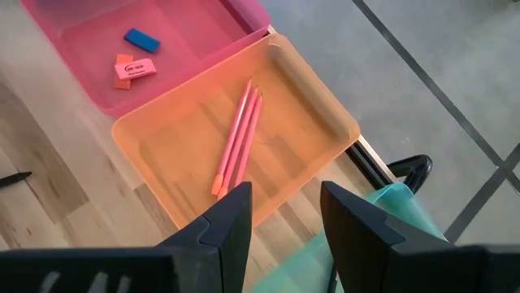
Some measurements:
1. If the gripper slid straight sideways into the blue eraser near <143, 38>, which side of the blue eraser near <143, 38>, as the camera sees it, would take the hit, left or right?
Right.
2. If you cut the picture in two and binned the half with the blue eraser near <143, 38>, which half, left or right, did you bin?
Left.
